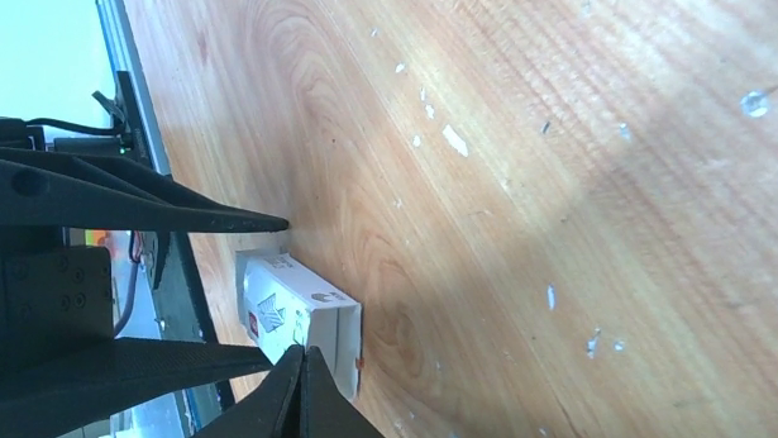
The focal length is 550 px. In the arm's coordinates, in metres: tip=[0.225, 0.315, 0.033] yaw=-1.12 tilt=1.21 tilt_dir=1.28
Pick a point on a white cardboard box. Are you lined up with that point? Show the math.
White cardboard box: pixel (296, 310)
Where the gripper would land, going straight down: (357, 348)
Gap right in the picture ≈ -0.011 m
Gap up in the picture ≈ 0.010 m
Picture right, in the arm's axes = (cos(yaw), sin(yaw)) = (cos(-1.12), sin(-1.12)) = (0.436, -0.900)
Picture up, in the arm's axes = (-sin(yaw), cos(yaw)) = (0.900, 0.436)
Move = gap right × picture right + gap up × picture up = -0.011 × (0.436, -0.900) + 0.010 × (0.900, 0.436) = (0.004, 0.014) m
Goal = tip + move = (0.225, 0.315) + (0.004, 0.014) = (0.229, 0.329) m
Length of the move = √(0.004² + 0.014²) = 0.015 m
Lined up (within 0.02 m)? 0.015 < 0.02, so yes
